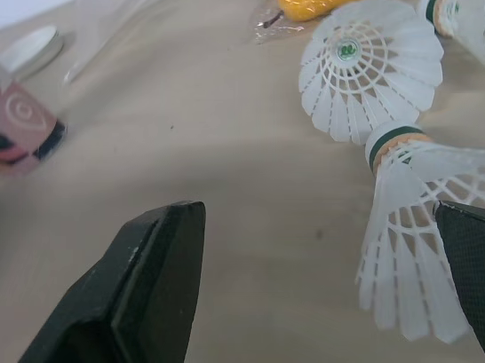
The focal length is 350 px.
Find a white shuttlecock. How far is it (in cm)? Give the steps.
Location: (371, 71)
Edge pixels: (302, 97), (436, 38)
Apparent size = √((436 - 302)² + (97 - 38)²) = 146 px
Real size ≈ 7.2 cm
Distance = focal length · real size / apparent size = 350 · 7.2 / 146 = 17.3 cm
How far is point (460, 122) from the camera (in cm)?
16.7
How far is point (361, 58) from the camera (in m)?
0.18
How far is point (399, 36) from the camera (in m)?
0.17
